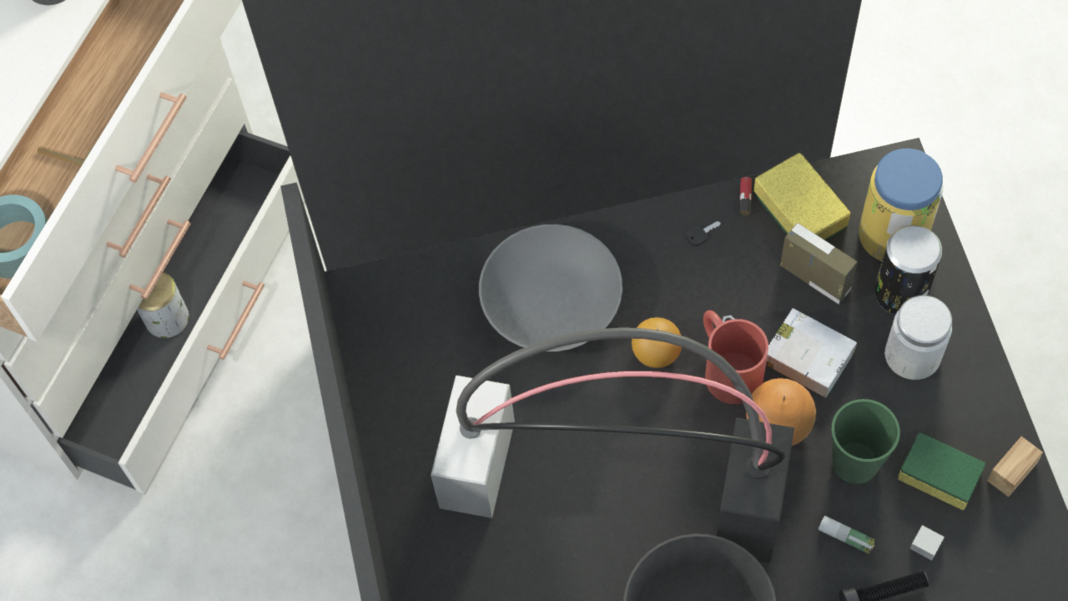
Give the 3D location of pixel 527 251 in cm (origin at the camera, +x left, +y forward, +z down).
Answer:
(0.8, 225.9, -6.3)

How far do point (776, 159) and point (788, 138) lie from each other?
58 mm

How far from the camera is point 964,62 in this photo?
10.378 feet

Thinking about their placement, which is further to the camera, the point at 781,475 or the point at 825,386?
the point at 825,386

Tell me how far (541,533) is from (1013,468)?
0.562 metres

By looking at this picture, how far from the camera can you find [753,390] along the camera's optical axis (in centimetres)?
214.6

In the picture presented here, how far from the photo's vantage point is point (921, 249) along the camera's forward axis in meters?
2.117

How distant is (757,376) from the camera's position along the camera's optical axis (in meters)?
2.116

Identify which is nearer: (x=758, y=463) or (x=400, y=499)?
(x=758, y=463)

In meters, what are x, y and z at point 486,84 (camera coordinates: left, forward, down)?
(0.066, 2.455, -0.300)

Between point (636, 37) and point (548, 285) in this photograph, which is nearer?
point (548, 285)

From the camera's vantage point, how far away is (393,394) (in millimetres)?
2194

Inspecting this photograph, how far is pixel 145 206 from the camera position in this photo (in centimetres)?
274.0

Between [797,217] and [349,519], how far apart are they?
719mm

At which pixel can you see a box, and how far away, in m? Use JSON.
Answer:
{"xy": [818, 263], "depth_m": 2.179}

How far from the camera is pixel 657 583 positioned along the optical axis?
2.064m

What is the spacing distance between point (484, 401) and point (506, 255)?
257 mm

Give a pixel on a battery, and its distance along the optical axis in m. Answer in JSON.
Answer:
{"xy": [745, 195], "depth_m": 2.286}

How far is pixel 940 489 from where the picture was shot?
6.806 ft
